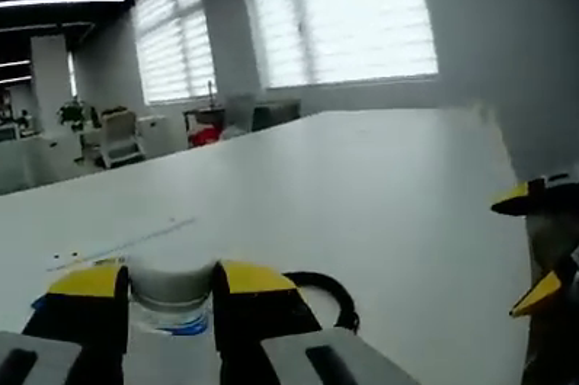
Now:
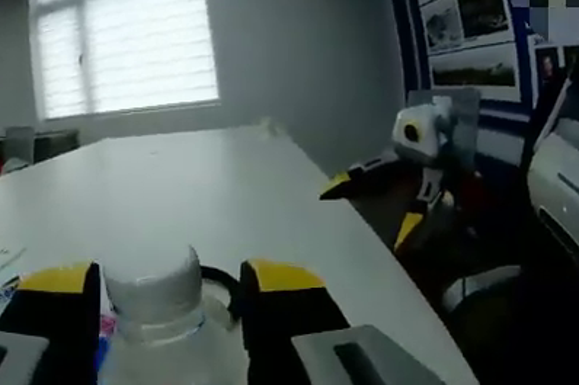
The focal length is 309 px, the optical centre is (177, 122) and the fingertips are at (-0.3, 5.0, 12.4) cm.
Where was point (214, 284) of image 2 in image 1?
[314, 290]
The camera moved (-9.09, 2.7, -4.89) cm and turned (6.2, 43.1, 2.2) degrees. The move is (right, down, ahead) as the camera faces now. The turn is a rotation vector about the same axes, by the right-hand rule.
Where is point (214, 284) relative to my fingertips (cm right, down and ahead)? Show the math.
In image 1: (314, 290)
Lens distortion: too large to triangulate
Estimated depth ≈ 34.3 cm
Right of the camera ≈ 4.6 cm
Down from the camera ≈ 20.0 cm
From the fingertips = (right, down, depth) - fingertips = (4.6, 20.0, 34.3) - (-0.3, 5.0, 12.4) = (4.9, 15.0, 21.9) cm
Between the fingers? no
